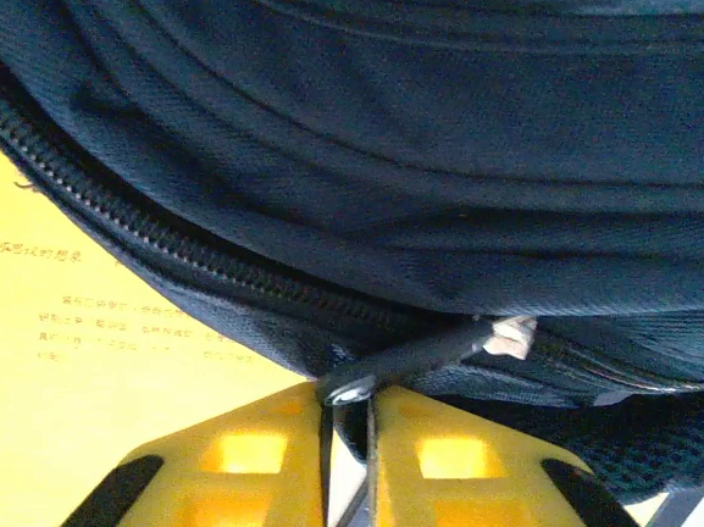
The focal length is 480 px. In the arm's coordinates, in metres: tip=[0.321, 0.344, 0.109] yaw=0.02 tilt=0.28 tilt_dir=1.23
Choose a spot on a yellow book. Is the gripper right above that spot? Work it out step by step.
Yellow book: at (53, 344)
Going straight down, the gripper lands at: (345, 383)
Offset right in the image ≈ -0.093 m
Offset up in the image ≈ -0.018 m (measured in the arm's xy plane; from this camera angle, the point appears above the landing spot)
Image right, in the arm's axes = (cos(yaw), sin(yaw)) = (cos(0.02), sin(0.02)) = (1.000, 0.020)
Image up, in the arm's axes = (-sin(yaw), cos(yaw)) = (-0.020, 1.000)
Move = offset right × image right + offset up × image up = -0.093 × (1.000, 0.020) + (-0.018) × (-0.020, 1.000) = (-0.093, -0.020) m
New position = tip + move = (0.321, 0.344) + (-0.093, -0.020) = (0.228, 0.324) m
Distance to move = √((-0.093)² + (-0.020)²) = 0.095 m
Lined up (within 0.02 m)? 0.095 ≥ 0.02, so no
